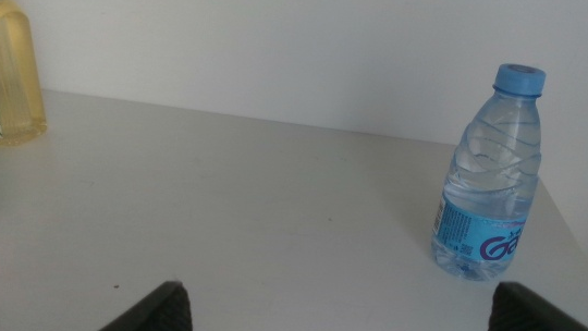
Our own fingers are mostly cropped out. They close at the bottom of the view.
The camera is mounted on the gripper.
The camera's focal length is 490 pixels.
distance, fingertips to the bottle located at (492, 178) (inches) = 10
